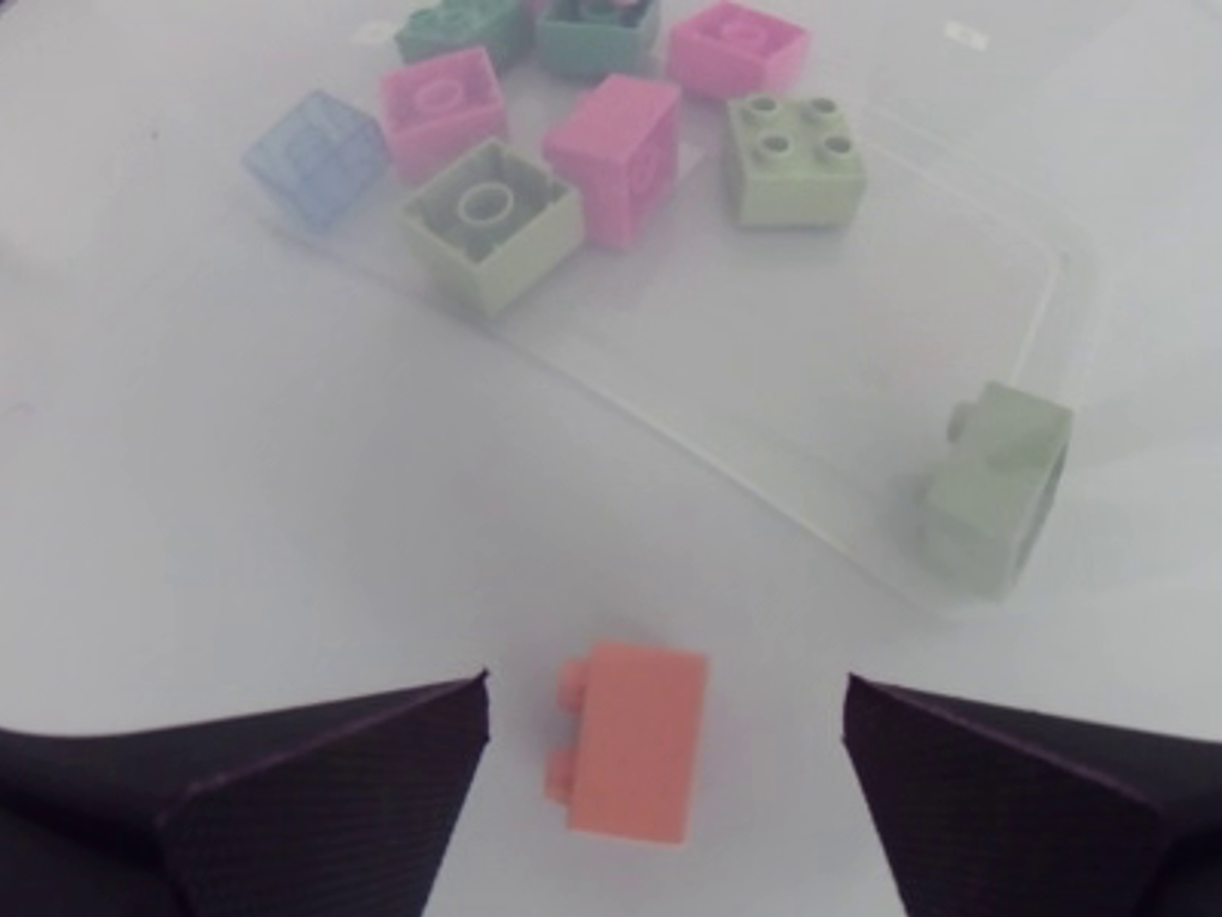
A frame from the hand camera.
Q: Ignore everything else; how wide is the orange brick? (Unit: meters) No need to be exact. Tell me briefly.
A: Somewhere near 0.02 m.
Q: How far is the orange brick from where the picture was taken? (Unit: meters) No need to be exact. Tell me briefly.
A: Approximately 0.10 m.
